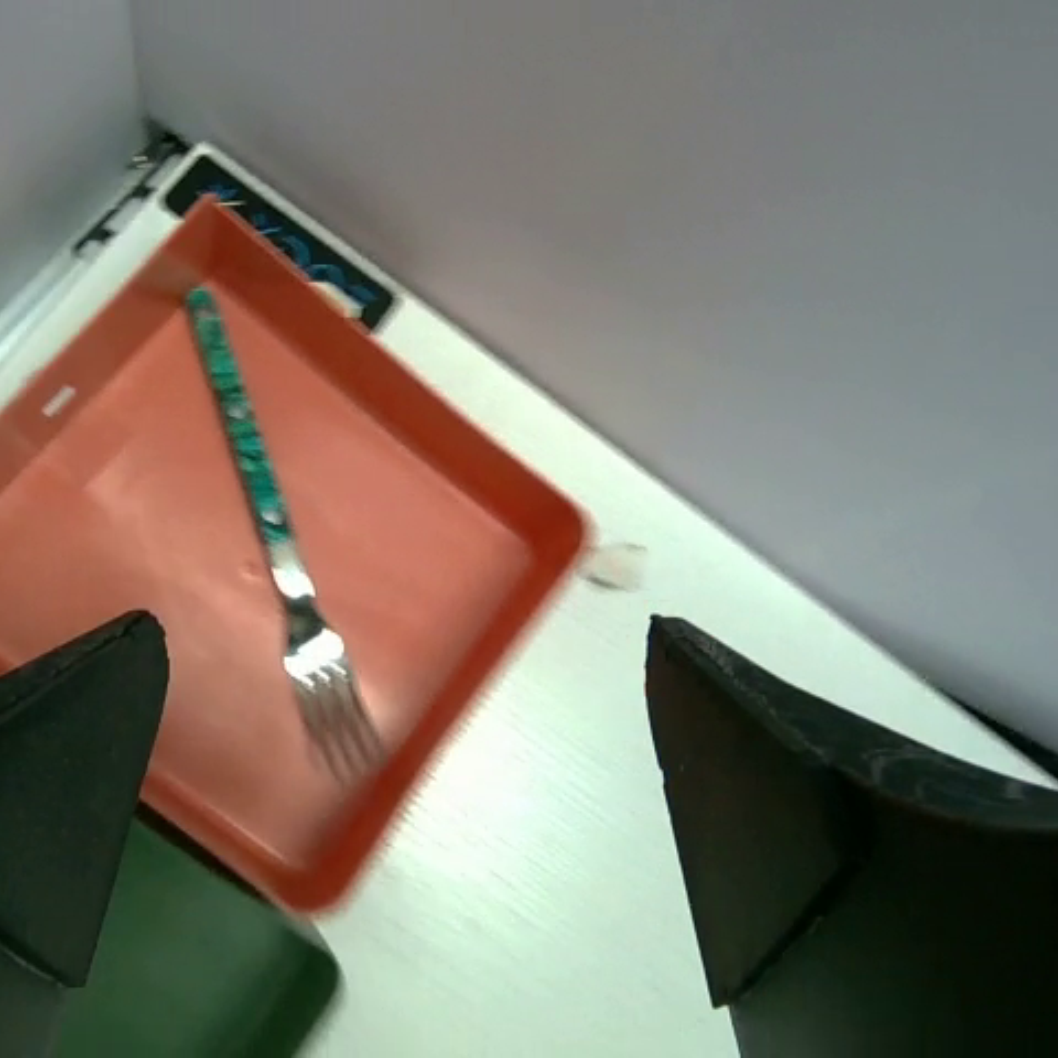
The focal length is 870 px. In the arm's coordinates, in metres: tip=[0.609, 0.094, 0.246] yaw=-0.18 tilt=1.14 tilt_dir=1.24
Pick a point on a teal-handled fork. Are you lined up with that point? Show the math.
Teal-handled fork: at (314, 660)
Going straight down, the gripper lands at: (249, 696)
Gap right in the picture ≈ 0.026 m
Gap up in the picture ≈ 0.016 m
Picture right, in the arm's axes = (cos(yaw), sin(yaw)) = (cos(-0.18), sin(-0.18)) = (0.984, -0.179)
Picture up, in the arm's axes = (-sin(yaw), cos(yaw)) = (0.179, 0.984)
Move = gap right × picture right + gap up × picture up = 0.026 × (0.984, -0.179) + 0.016 × (0.179, 0.984) = (0.028, 0.011) m
Target = tip + move = (0.609, 0.094) + (0.028, 0.011) = (0.637, 0.105) m
Length of the move = √(0.028² + 0.011²) = 0.030 m
Lined up (within 0.02 m)? 0.030 ≥ 0.02, so no
